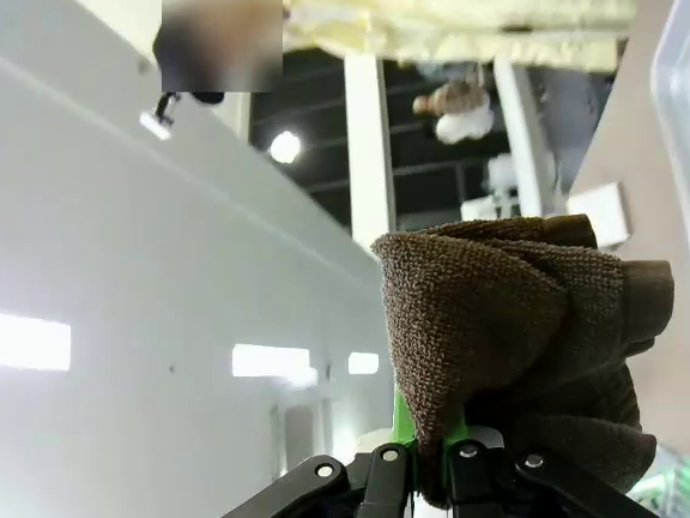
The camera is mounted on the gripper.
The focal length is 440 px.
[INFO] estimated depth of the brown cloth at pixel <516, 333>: 112 millimeters
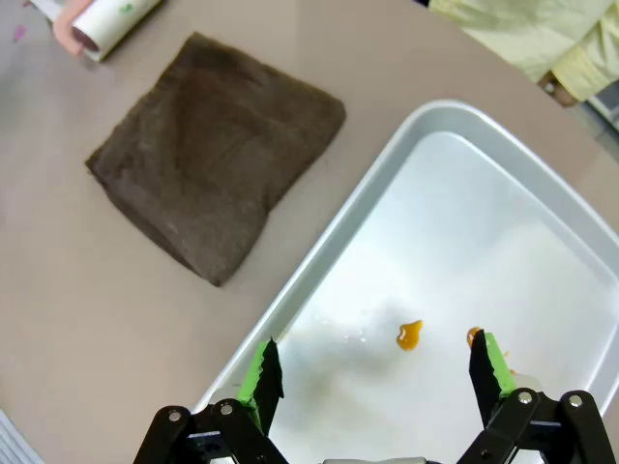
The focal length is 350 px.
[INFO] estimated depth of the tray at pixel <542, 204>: 251 millimeters
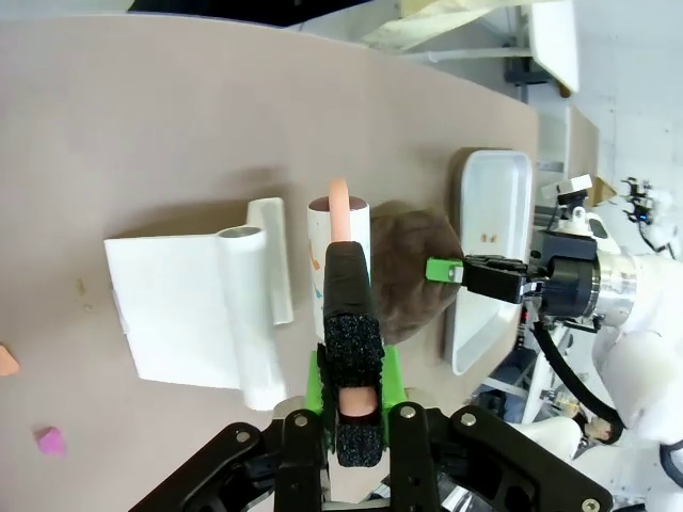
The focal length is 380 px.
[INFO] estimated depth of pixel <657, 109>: 2504 millimeters
